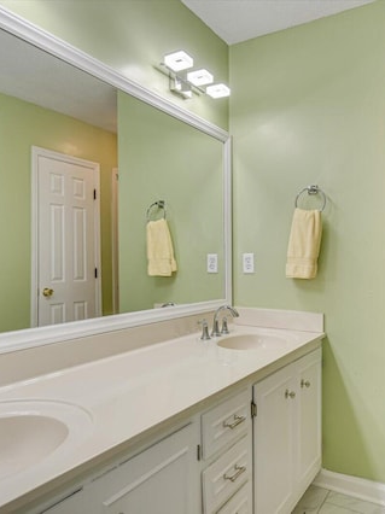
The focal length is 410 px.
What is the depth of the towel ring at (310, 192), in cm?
221.5
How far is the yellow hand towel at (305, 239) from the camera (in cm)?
215.6
